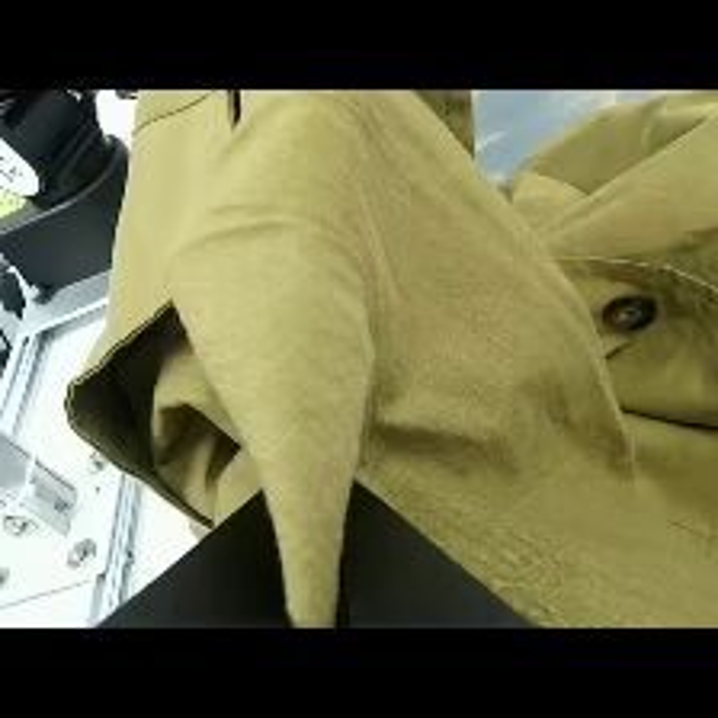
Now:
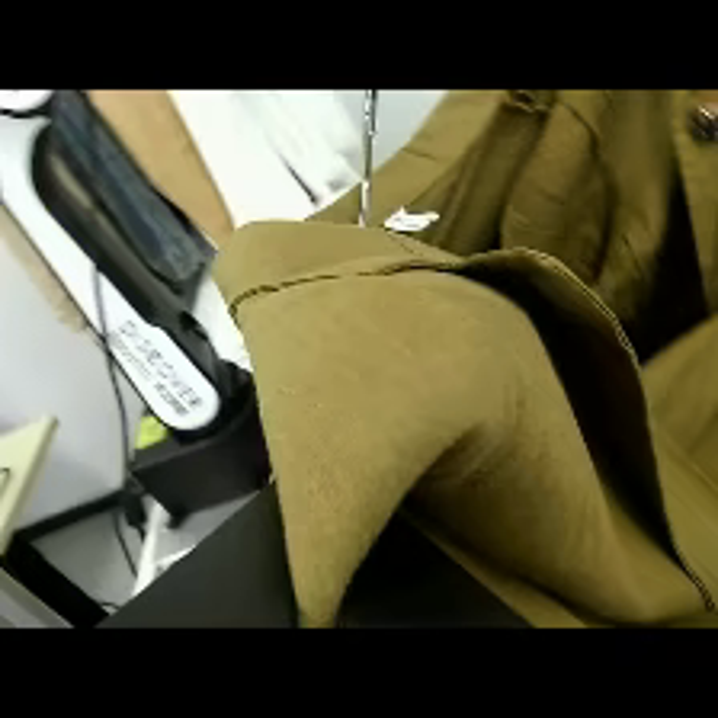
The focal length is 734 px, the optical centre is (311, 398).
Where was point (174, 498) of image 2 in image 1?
[45, 274]
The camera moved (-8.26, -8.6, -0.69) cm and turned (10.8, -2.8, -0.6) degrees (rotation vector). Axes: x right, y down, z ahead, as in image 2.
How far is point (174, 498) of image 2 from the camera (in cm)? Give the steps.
Match in image 1: (45, 274)
Lens distortion: small
With the camera's turn undone = (45, 274) rotated by (-10.8, 2.8, 0.6) degrees = (89, 412)
Parallax in y = 412 - 498 = -86 px
Pixels from centre = 412 - 398 = 14 px
Depth = (focal length * move down - pixels from centre * move ahead) / parallax = (734 * (-8.6) - 14 * (-0.69)) / (-86) = (-6312.4 - (-9.66)) / (-86) = -6302.74 / (-86) = 73.3 cm
